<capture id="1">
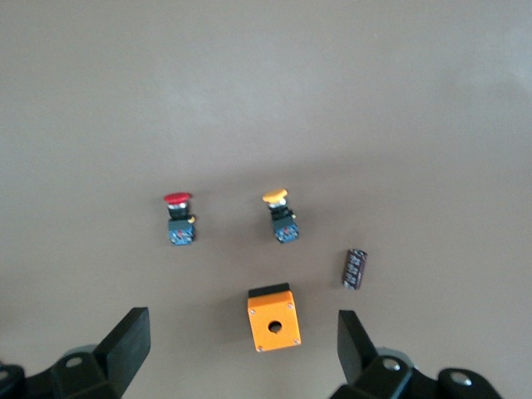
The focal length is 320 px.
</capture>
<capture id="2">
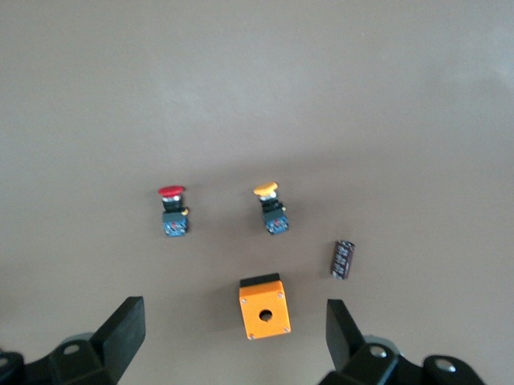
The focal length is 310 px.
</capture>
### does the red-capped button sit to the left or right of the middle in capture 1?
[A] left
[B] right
A

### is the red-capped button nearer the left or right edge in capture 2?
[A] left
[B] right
A

